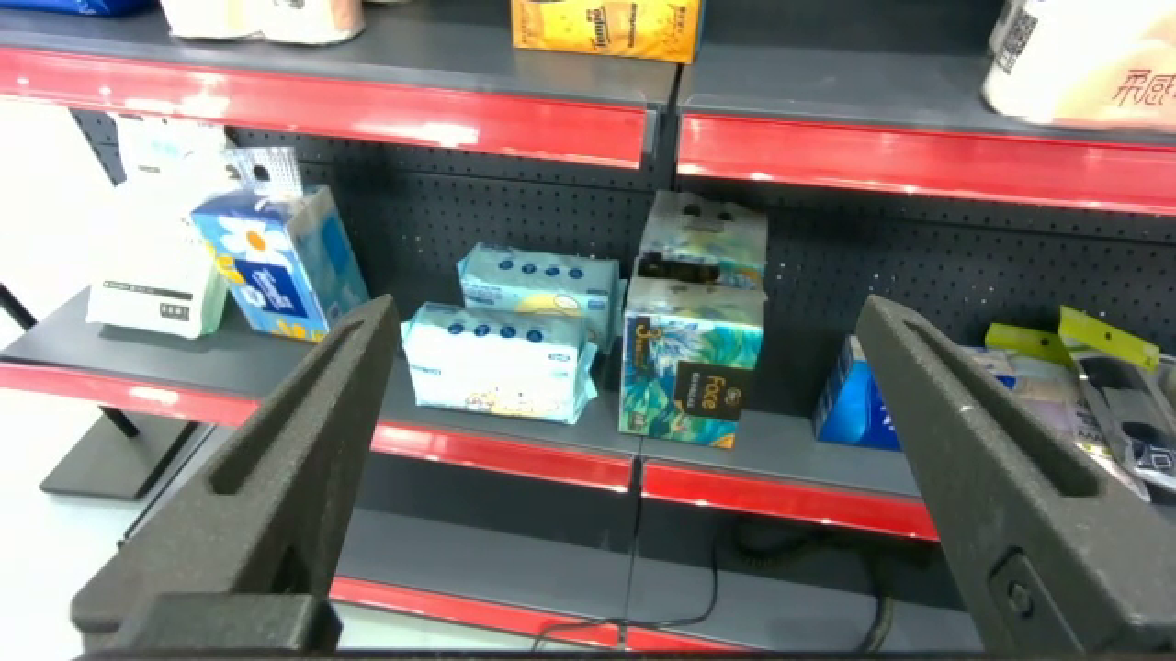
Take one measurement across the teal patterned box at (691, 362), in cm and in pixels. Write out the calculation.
Real span: about 12.9 cm
Edge pixels: (624, 354), (751, 370)
Apparent span = sqrt((751 - 624)^2 + (370 - 354)^2) = 128 px
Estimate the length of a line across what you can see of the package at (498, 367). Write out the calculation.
Real span: about 11.9 cm
Edge pixels: (493, 413), (504, 313)
Apparent span = sqrt((504 - 493)^2 + (413 - 313)^2) = 101 px
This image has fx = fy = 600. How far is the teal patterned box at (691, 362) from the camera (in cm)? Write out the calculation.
Distance = focal length * real span / apparent span = 600 * 12.9 / 128 = 60.5 cm
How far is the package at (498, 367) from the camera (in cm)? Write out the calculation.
Distance = focal length * real span / apparent span = 600 * 11.9 / 101 = 70.7 cm
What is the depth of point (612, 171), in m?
0.79
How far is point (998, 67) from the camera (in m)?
0.40
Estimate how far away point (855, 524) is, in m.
0.65
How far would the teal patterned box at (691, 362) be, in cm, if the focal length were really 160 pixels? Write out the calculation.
Distance = focal length * real span / apparent span = 160 * 12.9 / 128 = 16.1 cm
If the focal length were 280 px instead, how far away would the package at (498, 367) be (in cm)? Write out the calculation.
Distance = focal length * real span / apparent span = 280 * 11.9 / 101 = 33.0 cm
